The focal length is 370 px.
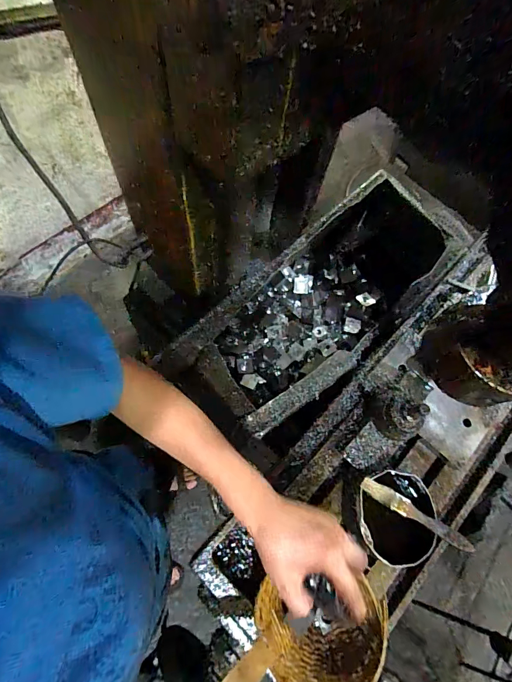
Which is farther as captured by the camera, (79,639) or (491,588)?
(491,588)

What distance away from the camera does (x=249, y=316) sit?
0.67 metres

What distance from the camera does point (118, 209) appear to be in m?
1.48

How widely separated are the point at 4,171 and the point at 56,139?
0.579ft

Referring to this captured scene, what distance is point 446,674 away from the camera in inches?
47.20

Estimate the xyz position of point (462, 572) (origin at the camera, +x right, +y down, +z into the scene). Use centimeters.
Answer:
(73.8, 83.0, 131.1)

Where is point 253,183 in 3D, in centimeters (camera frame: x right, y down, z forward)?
(-0.4, -22.0, 51.0)

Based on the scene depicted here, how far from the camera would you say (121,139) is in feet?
1.49

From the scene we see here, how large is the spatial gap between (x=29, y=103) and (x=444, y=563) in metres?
1.99

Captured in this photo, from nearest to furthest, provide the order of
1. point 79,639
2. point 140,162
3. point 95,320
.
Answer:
1. point 79,639
2. point 95,320
3. point 140,162

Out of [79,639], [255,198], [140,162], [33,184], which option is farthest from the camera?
[33,184]

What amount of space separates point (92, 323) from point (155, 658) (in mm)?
461

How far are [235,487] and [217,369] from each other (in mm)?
198

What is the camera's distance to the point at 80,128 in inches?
43.87

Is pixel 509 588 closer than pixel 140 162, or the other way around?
pixel 140 162

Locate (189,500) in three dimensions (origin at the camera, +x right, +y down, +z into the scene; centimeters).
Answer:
(-23.5, 55.9, 128.5)

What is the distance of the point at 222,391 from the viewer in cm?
52.8

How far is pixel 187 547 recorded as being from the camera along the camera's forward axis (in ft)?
3.98

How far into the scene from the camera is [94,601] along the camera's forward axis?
0.28 m

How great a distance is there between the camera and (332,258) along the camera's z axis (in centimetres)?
70.4

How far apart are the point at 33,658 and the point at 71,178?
1.34 metres

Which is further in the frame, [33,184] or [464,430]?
[33,184]

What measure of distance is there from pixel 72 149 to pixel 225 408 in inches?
42.23
